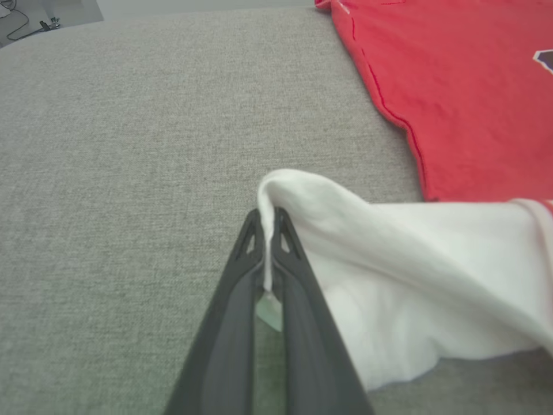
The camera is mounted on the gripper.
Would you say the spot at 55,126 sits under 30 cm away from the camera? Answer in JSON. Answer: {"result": true}
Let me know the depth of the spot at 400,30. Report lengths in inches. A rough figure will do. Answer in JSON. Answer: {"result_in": 9}
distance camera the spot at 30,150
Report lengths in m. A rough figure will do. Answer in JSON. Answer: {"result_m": 0.15}
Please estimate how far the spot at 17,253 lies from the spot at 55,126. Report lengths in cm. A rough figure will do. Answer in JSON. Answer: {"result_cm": 9}
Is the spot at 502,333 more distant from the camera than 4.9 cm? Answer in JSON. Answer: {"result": true}
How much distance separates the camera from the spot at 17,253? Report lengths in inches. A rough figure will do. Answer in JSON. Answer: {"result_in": 5}
